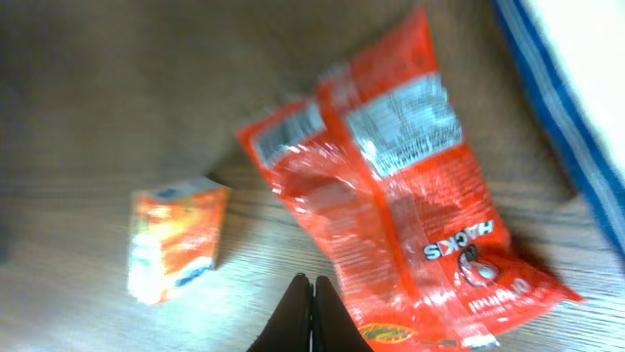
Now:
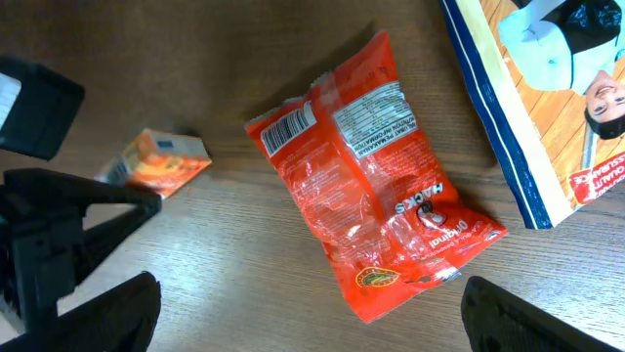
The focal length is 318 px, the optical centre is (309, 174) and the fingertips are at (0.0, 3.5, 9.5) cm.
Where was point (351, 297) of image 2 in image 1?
out of view
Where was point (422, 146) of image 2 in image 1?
[468, 166]
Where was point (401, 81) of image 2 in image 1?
[442, 77]
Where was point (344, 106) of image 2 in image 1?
[362, 105]
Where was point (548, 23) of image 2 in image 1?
out of view
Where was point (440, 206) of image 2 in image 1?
[489, 254]
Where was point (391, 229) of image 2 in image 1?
[415, 278]
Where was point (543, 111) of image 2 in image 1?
out of view
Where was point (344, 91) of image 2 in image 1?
[363, 85]
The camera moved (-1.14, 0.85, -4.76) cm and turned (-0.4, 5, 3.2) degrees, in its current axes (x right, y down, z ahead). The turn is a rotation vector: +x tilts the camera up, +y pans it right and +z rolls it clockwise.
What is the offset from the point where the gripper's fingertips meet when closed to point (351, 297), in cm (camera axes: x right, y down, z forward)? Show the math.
Match in image 1: out of view, so can't triangulate
Estimated depth ≈ 21.3 cm
Right of the camera = (x - centre x) * depth / focal length = (351 - 309) * 21.3 / 318 = 2.8 cm
Down from the camera = (y - centre y) * depth / focal length = (297 - 174) * 21.3 / 318 = 8.2 cm
From the fingertips = (right, down, depth) - fingertips = (2.8, 8.2, 21.3) - (0.0, 3.5, 9.5) = (2.8, 4.7, 11.8) cm
Between the fingers? no
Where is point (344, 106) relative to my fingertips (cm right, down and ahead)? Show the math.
Match in image 1: (362, 105)
Lens distortion: small
Without the rotation = (362, 105) rotated by (0.4, -5, -3.2) degrees = (330, 101)
Shift in x = 330 - 344 = -14 px
Pixels from centre = 330 - 309 = 21 px
Depth = (focal length * move right - pixels from centre * move ahead) / shift = (318 * (-1.14) - 21 * (-4.76)) / (-14) = (-362.52 - (-99.96)) / (-14) = -262.56 / (-14) = 18.8 cm
Right of the camera = (x - centre x) * depth / focal length = (344 - 309) * 18.8 / 318 = 2.1 cm
Down from the camera = (y - centre y) * depth / focal length = (106 - 174) * 18.8 / 318 = -4.0 cm
From the fingertips = (right, down, depth) - fingertips = (2.1, -4.0, 18.8) - (0.0, 3.5, 9.5) = (2.1, -7.5, 9.3) cm
Between the fingers? no
